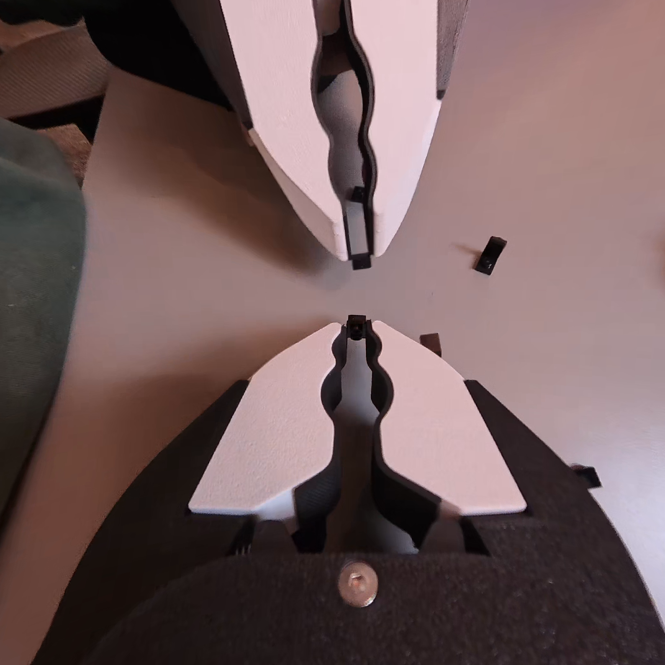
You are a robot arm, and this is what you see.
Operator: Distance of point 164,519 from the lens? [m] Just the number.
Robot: 0.063
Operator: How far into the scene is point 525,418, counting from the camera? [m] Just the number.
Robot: 0.138
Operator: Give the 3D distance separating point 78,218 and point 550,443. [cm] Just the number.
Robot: 26.4
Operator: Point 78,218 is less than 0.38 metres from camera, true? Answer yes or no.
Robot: yes
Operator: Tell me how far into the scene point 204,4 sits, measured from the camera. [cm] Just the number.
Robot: 10.5
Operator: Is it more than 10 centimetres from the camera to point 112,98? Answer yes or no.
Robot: yes
